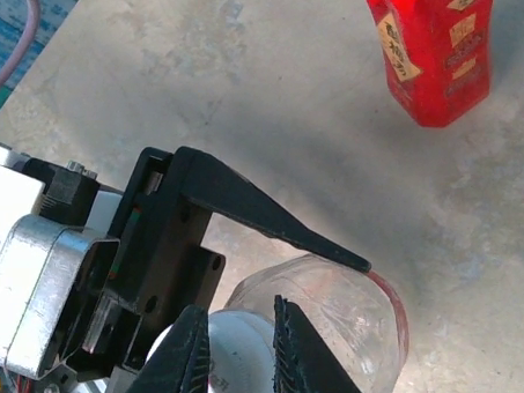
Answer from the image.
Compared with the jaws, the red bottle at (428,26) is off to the right.
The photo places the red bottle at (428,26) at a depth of 22.1 cm.
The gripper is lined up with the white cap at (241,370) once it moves 0.0 cm left and 1.2 cm down.
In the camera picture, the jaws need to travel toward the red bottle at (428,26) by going up.
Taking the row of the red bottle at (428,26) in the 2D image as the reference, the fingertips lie below it.
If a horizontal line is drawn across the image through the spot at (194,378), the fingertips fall above it.
